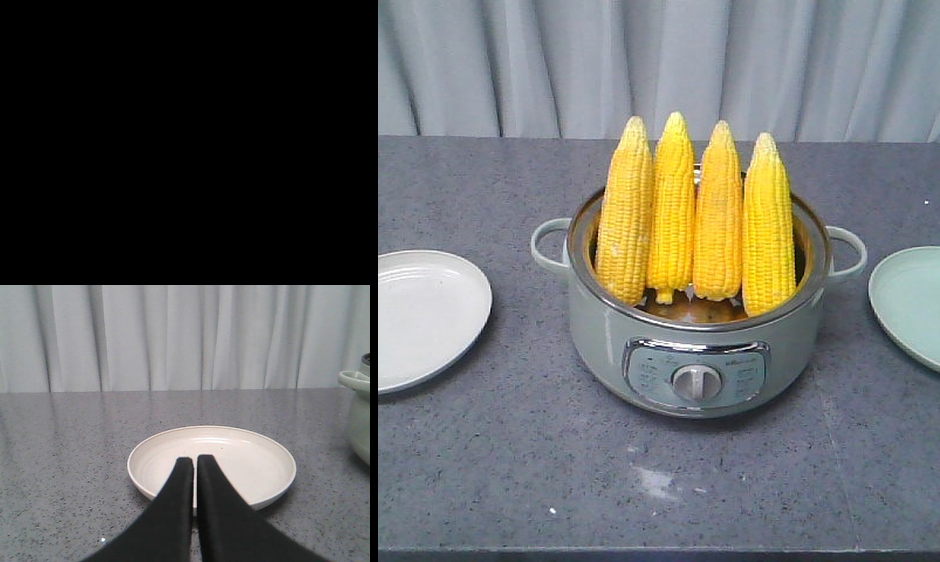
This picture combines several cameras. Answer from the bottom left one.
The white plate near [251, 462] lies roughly 0.293 m from the fingertips.
